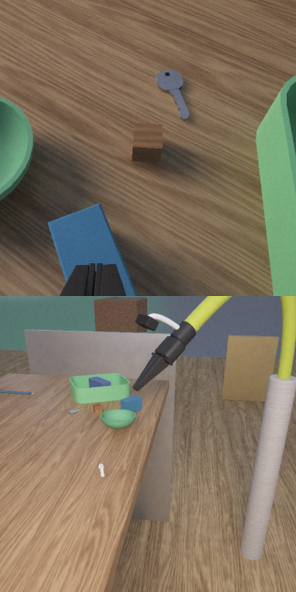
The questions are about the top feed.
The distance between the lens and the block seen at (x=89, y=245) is one hundred sixty-six millimetres.
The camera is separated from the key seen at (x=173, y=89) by two hundred sixty-three millimetres.
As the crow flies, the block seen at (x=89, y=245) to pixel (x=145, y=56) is one hundred seventy millimetres.
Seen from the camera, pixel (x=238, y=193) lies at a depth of two hundred twenty-six millimetres.
